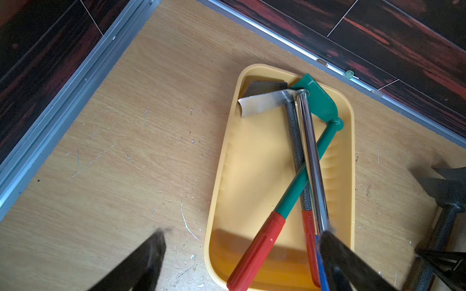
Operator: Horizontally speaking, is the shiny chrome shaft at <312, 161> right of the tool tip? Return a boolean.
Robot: true
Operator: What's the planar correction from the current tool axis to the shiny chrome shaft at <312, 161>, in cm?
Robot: right by 12.3 cm, down by 5.5 cm
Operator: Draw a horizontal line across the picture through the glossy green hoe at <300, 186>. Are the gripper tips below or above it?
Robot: below
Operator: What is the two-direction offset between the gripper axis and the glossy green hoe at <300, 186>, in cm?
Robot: right by 10.4 cm, down by 9.0 cm
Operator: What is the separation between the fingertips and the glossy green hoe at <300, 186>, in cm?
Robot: 20.5 cm
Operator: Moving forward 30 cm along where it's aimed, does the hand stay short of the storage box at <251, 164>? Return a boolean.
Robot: false
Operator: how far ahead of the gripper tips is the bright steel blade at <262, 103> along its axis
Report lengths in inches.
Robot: 10.4 in
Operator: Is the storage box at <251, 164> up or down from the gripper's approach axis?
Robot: down
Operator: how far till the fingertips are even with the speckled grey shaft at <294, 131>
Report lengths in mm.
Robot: 238 mm
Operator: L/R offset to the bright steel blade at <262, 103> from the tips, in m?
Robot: right by 0.049 m
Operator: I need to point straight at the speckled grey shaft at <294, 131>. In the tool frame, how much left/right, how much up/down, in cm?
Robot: right by 11.1 cm, down by 3.2 cm
